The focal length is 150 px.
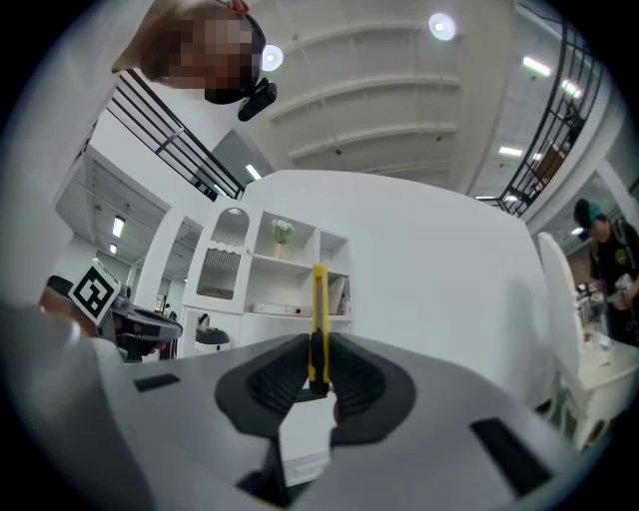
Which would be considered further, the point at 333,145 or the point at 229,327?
the point at 333,145

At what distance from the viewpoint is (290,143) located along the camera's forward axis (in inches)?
151.43

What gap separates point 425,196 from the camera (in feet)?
4.40

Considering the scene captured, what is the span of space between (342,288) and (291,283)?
0.38 metres

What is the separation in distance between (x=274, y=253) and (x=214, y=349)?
1109 millimetres

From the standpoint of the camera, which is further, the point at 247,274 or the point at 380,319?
the point at 380,319

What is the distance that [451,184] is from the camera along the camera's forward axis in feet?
14.20

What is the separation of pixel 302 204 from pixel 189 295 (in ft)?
5.12

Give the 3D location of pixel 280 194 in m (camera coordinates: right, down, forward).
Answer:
(-0.599, -0.946, 2.103)

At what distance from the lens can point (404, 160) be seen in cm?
402.7

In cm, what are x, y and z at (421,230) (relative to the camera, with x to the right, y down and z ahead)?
(90.2, -24.7, 118.6)

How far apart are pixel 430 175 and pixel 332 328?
20.069 feet

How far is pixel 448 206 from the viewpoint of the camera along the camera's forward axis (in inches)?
47.69

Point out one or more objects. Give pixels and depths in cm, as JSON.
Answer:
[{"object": "slim yellow utility knife", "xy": [319, 324], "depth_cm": 10.9}]

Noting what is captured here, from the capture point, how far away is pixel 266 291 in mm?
997

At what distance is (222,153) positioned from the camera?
10.309ft

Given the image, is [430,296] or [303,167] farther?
[303,167]

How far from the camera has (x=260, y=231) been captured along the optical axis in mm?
1011
